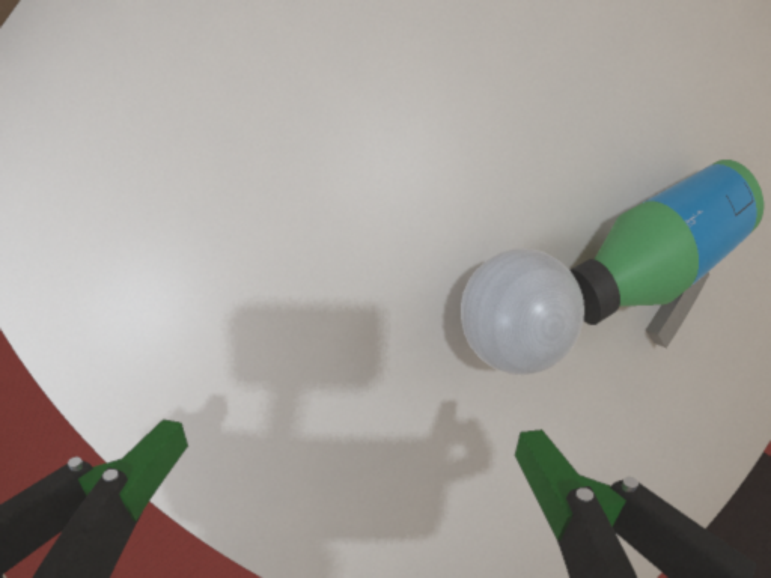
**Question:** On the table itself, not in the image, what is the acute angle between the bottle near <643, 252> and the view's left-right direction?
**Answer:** 25°

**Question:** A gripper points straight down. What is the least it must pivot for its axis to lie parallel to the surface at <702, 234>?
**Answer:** 78°

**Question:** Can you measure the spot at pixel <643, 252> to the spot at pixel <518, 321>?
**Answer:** 8 cm

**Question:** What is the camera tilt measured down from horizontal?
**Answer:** 81°

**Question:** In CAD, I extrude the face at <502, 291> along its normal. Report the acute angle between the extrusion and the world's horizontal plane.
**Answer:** 38°

